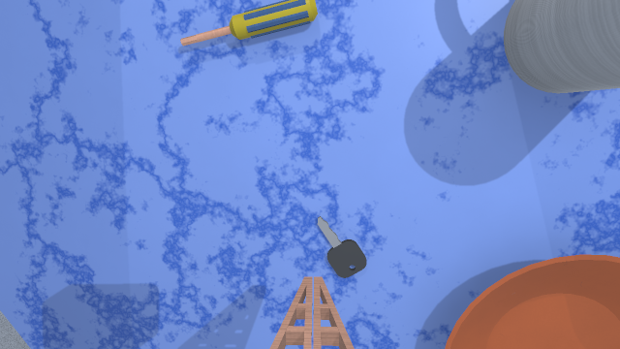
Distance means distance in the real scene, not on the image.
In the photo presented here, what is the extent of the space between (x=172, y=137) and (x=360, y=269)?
146 millimetres

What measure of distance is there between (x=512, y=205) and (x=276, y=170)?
0.475 feet

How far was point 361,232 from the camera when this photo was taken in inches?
8.44

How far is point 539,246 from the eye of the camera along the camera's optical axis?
206 mm

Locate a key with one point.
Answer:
(343,253)

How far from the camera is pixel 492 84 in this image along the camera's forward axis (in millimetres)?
192

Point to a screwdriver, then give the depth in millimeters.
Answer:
(263, 20), 185 millimeters

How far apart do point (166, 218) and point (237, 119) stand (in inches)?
3.27

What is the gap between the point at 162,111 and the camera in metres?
0.21

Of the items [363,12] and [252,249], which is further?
[252,249]

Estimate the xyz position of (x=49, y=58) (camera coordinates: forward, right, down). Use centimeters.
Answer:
(21.3, -16.4, -7.3)

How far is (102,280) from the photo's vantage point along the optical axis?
23.8 centimetres

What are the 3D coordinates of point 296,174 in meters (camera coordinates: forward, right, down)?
(0.212, -0.008, 0.000)

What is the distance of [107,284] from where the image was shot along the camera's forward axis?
0.783 ft

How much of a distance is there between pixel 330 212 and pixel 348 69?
0.288 feet

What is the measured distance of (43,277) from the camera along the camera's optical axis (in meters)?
0.24

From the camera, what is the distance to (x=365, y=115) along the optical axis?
0.20 metres

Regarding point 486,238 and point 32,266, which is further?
point 32,266
